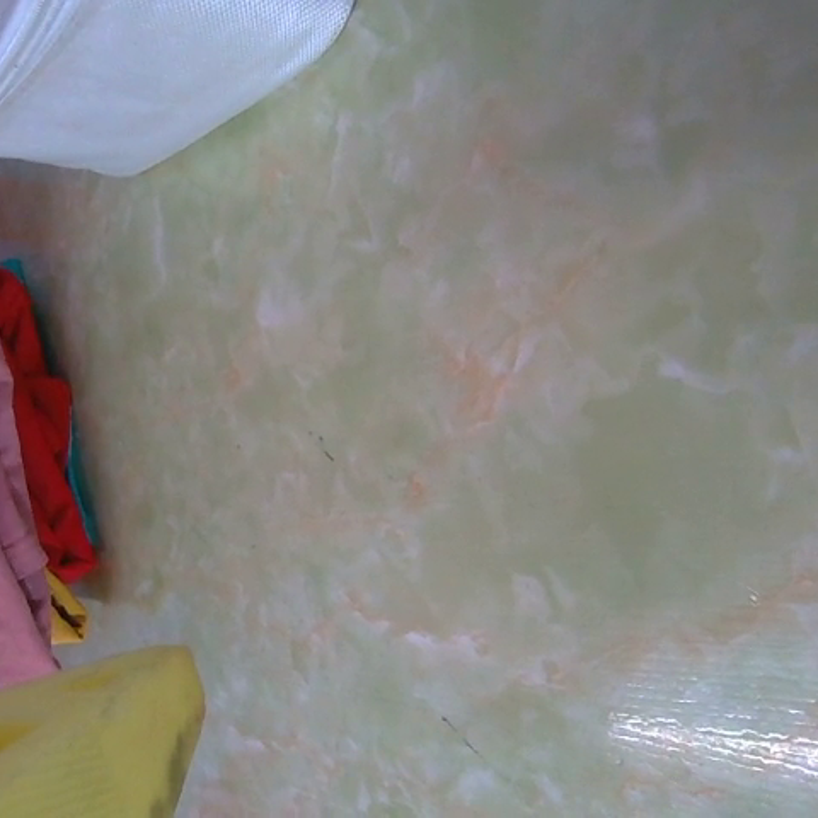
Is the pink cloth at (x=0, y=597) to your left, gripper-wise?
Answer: Yes
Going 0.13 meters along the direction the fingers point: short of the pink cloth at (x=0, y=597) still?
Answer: Yes
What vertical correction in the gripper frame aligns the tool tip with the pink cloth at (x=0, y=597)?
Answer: Down by 0.175 meters
